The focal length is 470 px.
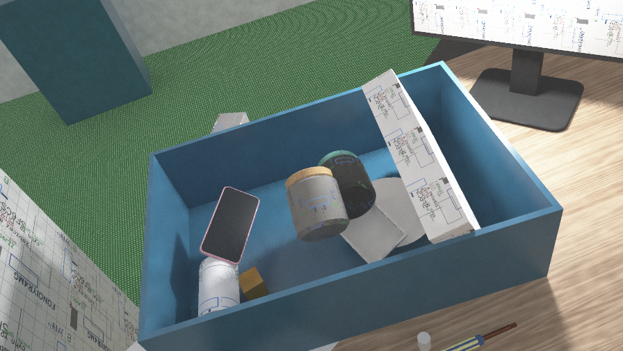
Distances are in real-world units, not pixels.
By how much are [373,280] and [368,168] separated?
378 millimetres

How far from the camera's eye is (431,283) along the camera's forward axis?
27.14 inches

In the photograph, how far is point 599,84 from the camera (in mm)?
1018

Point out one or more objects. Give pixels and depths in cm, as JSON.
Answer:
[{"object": "tray", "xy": [374, 235], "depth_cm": 82.9}, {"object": "monitor", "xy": [529, 44], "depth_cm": 93.6}, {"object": "cap", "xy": [424, 341], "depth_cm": 69.3}, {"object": "jar", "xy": [351, 182], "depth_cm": 76.4}]

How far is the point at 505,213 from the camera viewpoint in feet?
2.668

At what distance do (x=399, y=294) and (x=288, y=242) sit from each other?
280 mm

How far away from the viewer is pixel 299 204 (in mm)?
700

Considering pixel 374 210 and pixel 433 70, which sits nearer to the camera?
pixel 374 210

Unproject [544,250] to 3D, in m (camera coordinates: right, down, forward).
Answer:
(0.343, 0.110, 0.693)

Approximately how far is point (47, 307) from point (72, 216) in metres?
1.669

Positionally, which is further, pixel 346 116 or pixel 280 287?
pixel 346 116

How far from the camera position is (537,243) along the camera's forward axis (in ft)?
2.217

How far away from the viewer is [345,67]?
287.5 cm

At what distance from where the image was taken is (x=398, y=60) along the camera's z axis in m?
2.802

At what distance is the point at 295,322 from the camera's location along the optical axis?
68.6 cm

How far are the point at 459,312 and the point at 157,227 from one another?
520mm

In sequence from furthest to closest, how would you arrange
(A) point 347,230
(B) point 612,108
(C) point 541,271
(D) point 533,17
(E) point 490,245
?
1. (B) point 612,108
2. (D) point 533,17
3. (A) point 347,230
4. (C) point 541,271
5. (E) point 490,245

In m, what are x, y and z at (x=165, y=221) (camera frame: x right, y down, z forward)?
(-0.267, 0.084, 0.860)
